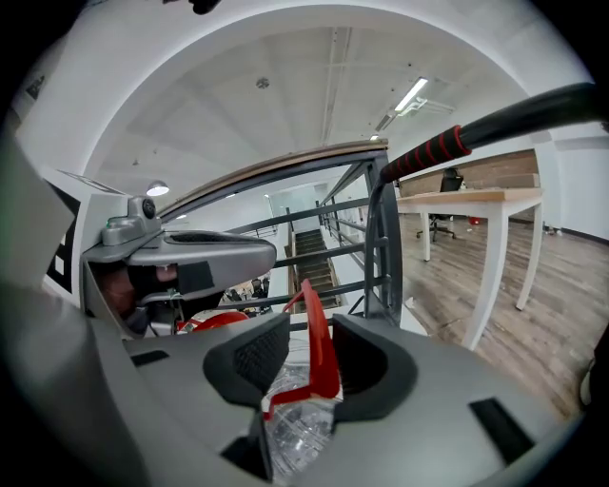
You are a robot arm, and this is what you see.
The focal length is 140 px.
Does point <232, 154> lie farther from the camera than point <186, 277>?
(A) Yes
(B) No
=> A
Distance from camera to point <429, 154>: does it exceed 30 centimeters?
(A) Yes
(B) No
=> B
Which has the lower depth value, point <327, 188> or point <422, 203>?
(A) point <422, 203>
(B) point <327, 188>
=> A
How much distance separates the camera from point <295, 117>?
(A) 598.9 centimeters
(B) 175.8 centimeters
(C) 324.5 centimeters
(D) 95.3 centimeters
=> C
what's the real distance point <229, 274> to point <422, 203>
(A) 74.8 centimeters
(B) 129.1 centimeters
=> A
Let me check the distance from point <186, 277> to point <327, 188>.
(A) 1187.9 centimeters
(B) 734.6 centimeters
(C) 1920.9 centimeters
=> B
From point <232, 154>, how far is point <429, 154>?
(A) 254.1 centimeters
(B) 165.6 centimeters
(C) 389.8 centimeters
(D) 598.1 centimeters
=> D
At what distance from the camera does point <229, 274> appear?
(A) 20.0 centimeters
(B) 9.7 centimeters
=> B
